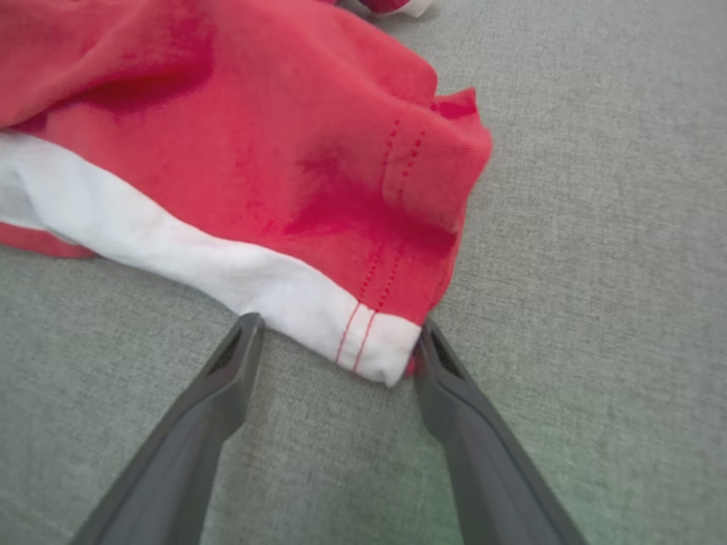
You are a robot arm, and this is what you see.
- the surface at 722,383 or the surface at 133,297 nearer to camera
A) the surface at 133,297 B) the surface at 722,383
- B) the surface at 722,383
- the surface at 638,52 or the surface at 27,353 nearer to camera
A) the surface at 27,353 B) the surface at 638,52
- A) the surface at 27,353
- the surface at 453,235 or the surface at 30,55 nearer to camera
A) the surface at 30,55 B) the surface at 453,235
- B) the surface at 453,235
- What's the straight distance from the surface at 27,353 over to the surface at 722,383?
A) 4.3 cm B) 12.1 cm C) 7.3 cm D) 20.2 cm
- D) 20.2 cm
